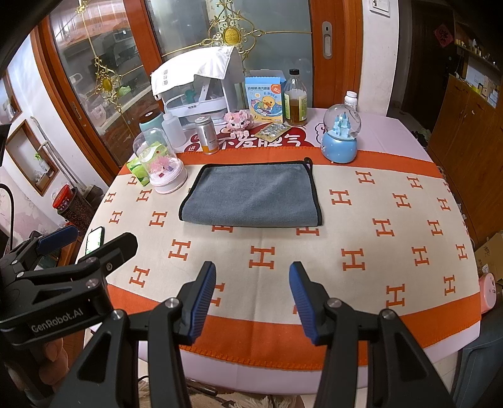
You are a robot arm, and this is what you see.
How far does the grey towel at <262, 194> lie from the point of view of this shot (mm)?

That's 417 mm.

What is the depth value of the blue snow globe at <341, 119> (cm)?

Estimated at 39.3 cm.

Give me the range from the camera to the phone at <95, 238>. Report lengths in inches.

Around 16.7 in.

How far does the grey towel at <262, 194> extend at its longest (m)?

0.299 m end to end.

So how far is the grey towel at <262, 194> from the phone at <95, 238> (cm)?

Somewhere around 49.9 cm.

